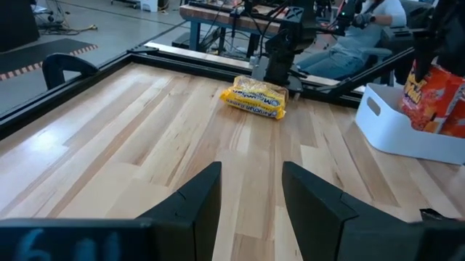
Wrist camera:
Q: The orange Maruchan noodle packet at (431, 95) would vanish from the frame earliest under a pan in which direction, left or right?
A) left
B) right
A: A)
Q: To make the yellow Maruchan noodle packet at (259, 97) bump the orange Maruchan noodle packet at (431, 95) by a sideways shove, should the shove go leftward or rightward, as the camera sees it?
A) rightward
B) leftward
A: A)
